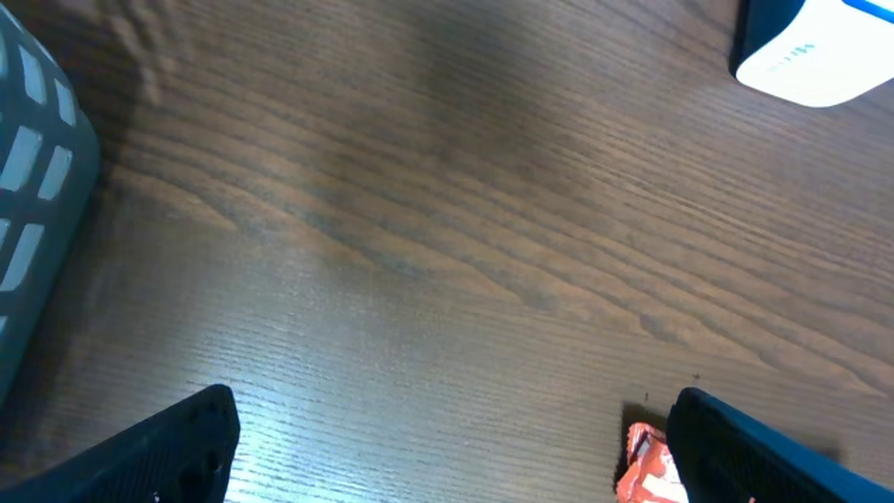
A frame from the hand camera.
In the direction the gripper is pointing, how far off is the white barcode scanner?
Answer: around 22.7 cm
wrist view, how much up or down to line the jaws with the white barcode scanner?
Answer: 6.6 cm up
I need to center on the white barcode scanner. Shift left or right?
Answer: right
